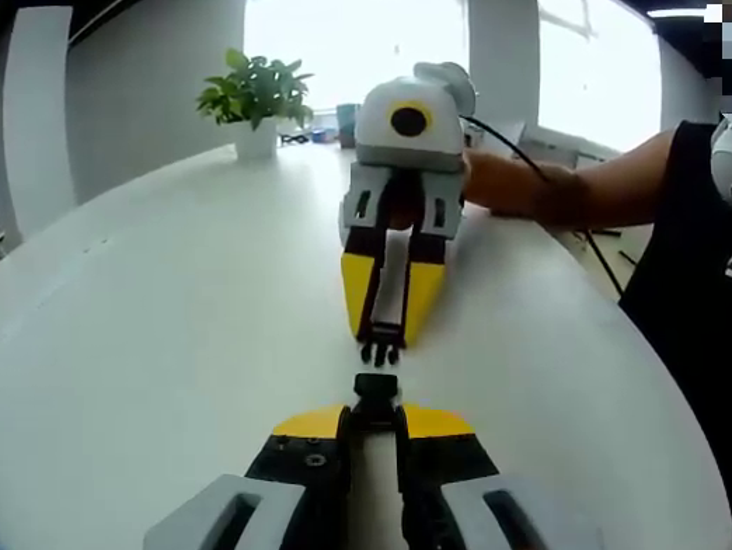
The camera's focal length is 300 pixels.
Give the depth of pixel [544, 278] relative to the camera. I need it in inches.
9.0 in

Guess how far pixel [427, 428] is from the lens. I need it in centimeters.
8.7 cm

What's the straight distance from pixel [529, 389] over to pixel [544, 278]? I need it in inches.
5.1 in

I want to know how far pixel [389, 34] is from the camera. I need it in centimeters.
169.9 cm

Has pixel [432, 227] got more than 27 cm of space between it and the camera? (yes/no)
no

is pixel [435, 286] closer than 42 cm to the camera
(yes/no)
yes

